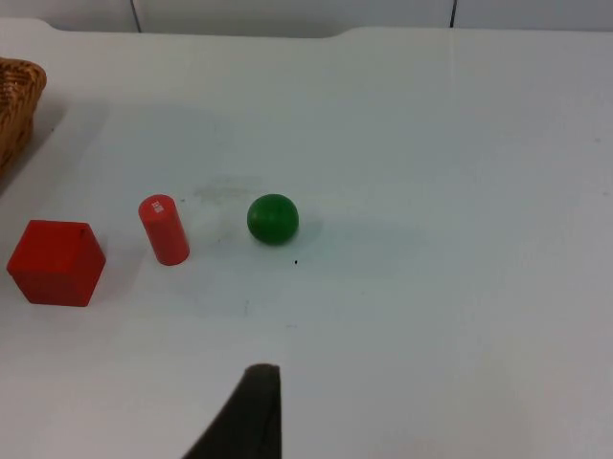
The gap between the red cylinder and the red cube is 1.7 inches.
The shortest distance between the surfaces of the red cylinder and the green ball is 2.1 inches.
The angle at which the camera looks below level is 48 deg.
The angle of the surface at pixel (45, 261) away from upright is 83 deg.
